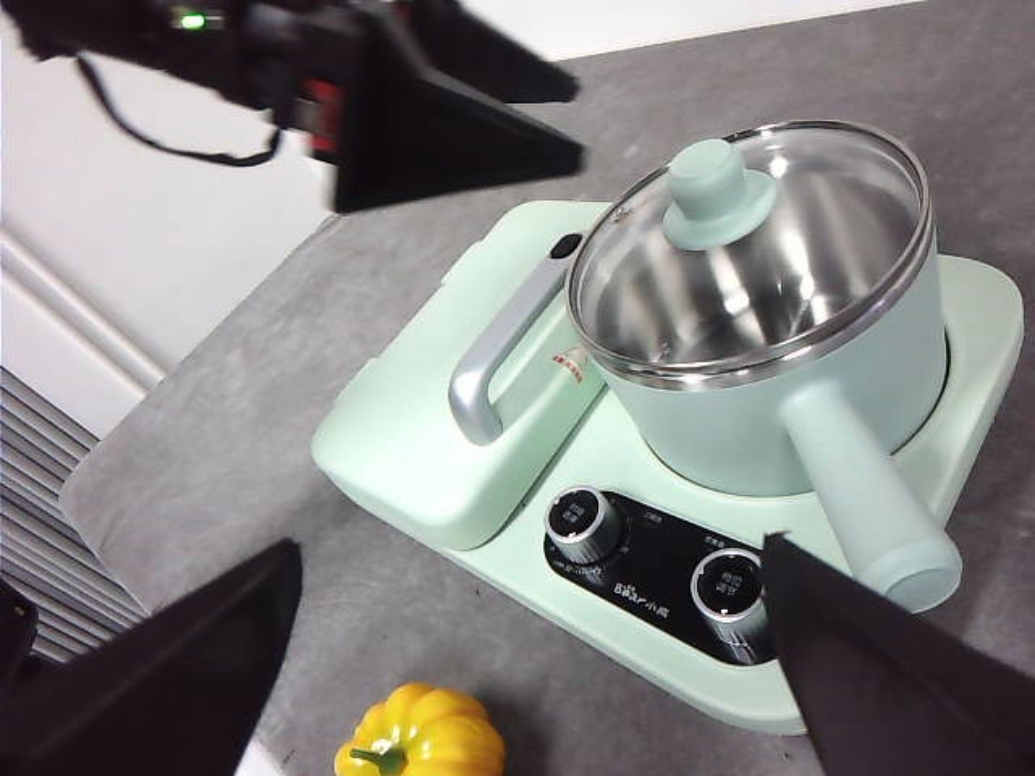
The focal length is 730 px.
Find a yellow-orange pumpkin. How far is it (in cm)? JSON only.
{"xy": [418, 738], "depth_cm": 33.7}
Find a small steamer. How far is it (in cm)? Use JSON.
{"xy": [807, 388], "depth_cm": 27.4}
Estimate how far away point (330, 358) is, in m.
0.713
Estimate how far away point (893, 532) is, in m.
0.223
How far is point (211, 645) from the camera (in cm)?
9.4
